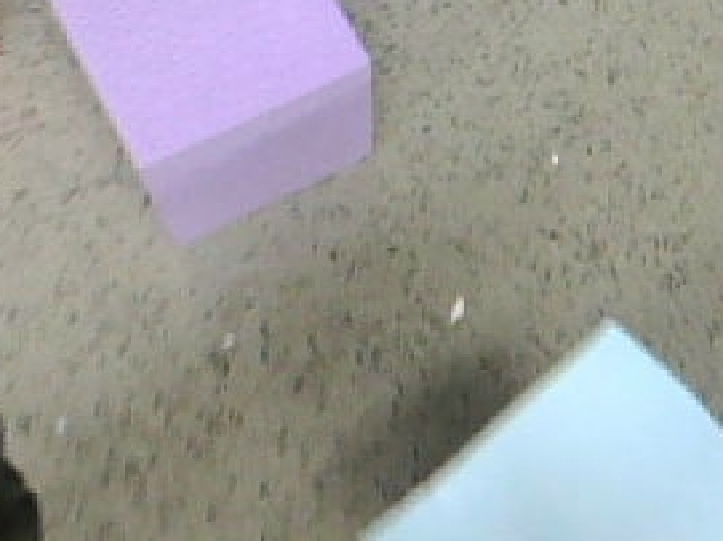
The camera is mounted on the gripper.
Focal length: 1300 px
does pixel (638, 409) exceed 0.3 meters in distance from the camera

No.

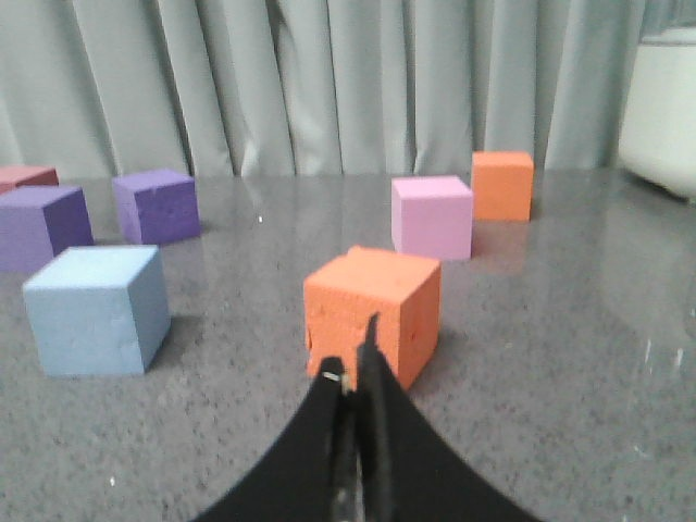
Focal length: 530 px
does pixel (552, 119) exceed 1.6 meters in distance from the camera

No.

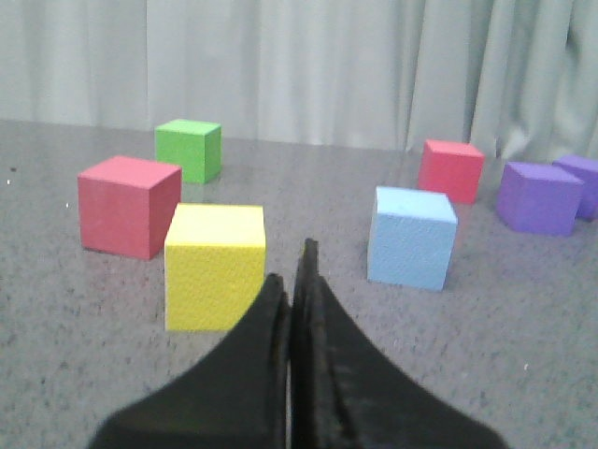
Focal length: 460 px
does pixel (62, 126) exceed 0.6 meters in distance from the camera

Yes.

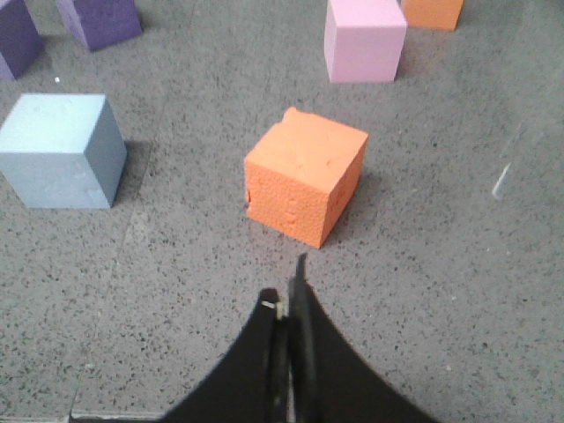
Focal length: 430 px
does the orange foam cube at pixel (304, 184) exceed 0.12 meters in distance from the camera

Yes.

